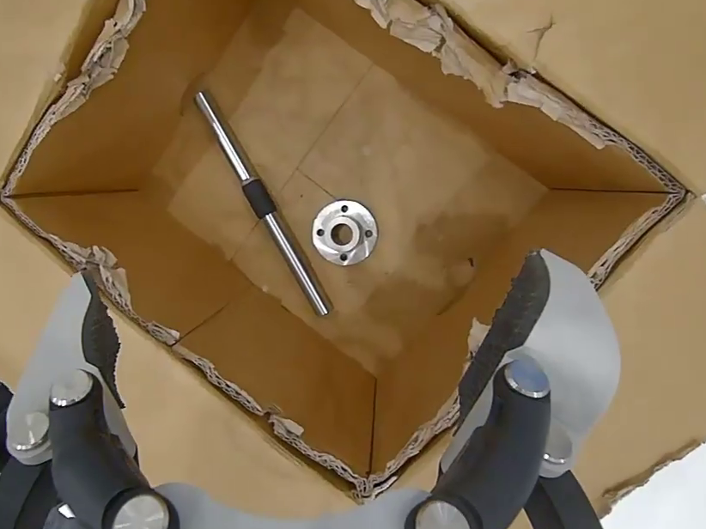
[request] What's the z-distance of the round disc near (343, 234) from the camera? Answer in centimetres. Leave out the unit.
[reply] 36.7
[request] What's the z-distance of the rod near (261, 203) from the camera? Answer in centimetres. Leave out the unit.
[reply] 36.8
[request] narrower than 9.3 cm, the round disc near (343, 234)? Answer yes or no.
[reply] Yes.
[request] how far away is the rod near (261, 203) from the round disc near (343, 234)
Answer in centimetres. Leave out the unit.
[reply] 7.8
